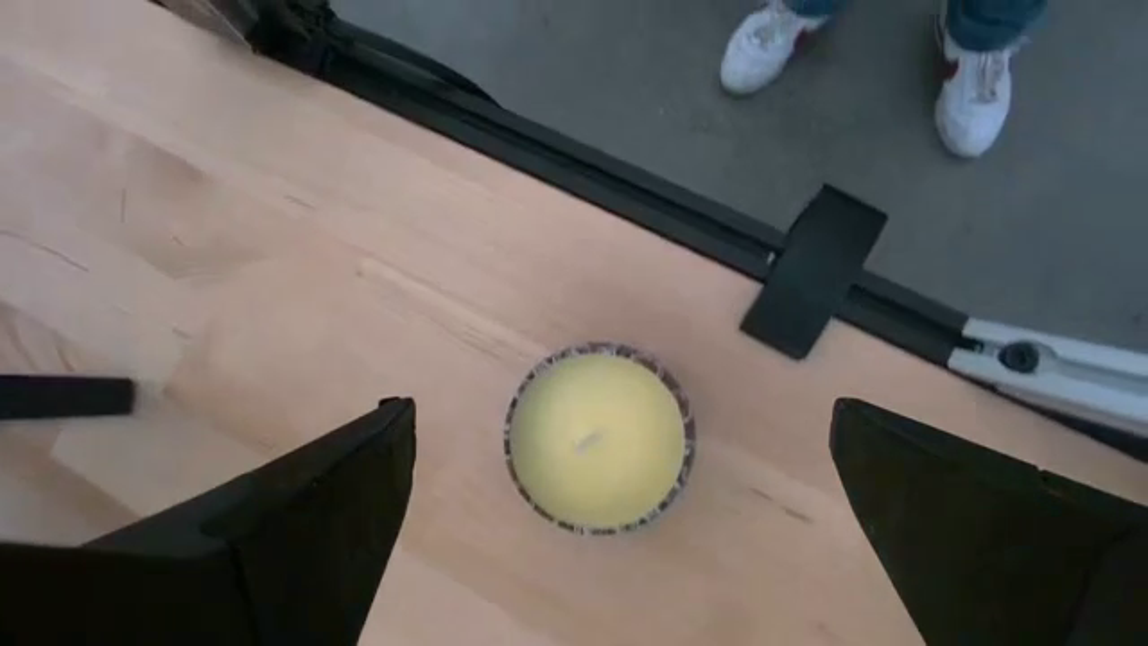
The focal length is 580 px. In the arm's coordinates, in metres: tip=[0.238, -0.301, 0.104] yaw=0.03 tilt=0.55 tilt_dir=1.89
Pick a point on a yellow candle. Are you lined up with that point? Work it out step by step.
Yellow candle: pixel (600, 424)
Where the gripper would land: (654, 432)
Gap right in the image ≈ -0.018 m
Gap up in the image ≈ 0.003 m
Image right, in the arm's axes = (cos(yaw), sin(yaw)) = (cos(0.03), sin(0.03)) = (1.000, 0.030)
Image up, in the arm's axes = (-sin(yaw), cos(yaw)) = (-0.030, 1.000)
Move = gap right × image right + gap up × image up = -0.018 × (1.000, 0.030) + 0.003 × (-0.030, 1.000) = (-0.018, 0.002) m
New position = tip + move = (0.238, -0.301) + (-0.018, 0.002) = (0.220, -0.299) m
Distance to move = √((-0.018)² + 0.002²) = 0.018 m
Lined up (within 0.02 m)? 0.018 < 0.02, so yes
